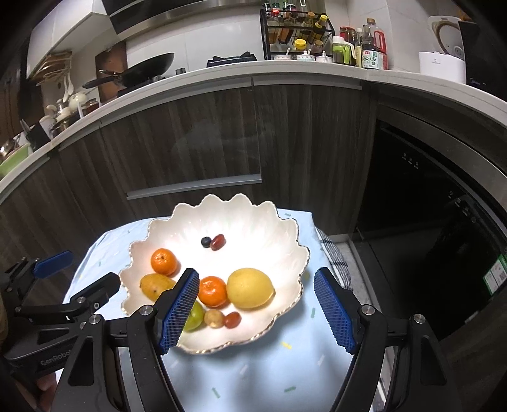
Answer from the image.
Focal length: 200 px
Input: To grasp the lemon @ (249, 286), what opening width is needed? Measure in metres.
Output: approximately 0.058 meters
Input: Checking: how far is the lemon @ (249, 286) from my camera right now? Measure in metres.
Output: approximately 0.230 meters
